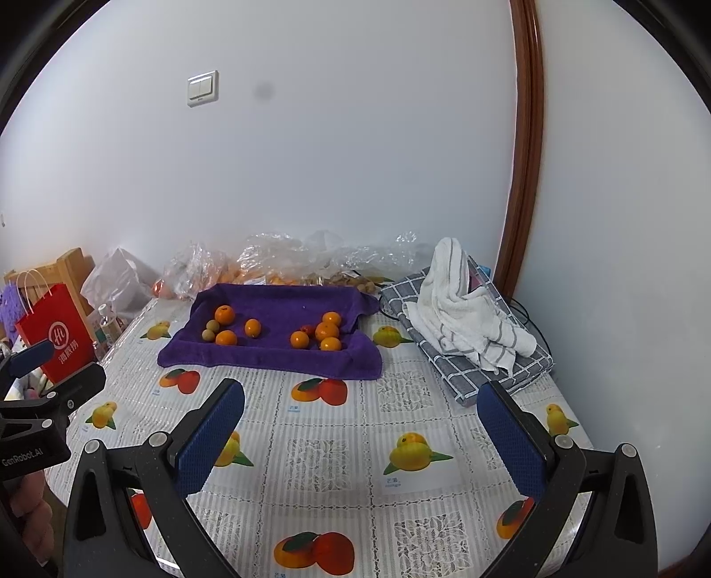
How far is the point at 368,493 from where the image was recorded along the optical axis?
0.257m

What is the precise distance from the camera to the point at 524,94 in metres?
0.428

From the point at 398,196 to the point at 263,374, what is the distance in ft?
1.586

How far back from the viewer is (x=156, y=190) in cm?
55.7

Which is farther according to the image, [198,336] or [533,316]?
[533,316]

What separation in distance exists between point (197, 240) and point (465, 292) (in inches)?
26.63

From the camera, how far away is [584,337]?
40.5 cm

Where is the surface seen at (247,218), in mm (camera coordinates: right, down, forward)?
(-284, -213, 624)

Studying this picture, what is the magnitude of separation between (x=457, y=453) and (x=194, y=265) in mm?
659

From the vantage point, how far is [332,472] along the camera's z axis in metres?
0.278

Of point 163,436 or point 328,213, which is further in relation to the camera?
point 328,213

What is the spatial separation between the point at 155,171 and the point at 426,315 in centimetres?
77.9

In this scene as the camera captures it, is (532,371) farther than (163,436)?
Yes

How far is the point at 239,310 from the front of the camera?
547mm

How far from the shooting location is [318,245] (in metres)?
0.598

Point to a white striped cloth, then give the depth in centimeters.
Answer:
(467, 311), 42.5 centimeters

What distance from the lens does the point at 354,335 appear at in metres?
0.452

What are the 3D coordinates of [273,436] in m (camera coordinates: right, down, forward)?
(-0.115, 0.176, 0.317)
